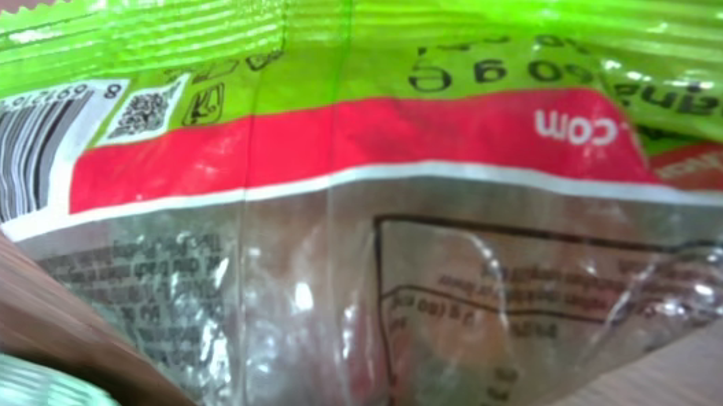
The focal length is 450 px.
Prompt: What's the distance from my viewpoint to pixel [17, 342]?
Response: 5.1 inches

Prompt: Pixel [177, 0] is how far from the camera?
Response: 4.0 inches

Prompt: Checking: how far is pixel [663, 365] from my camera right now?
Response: 4.3 inches

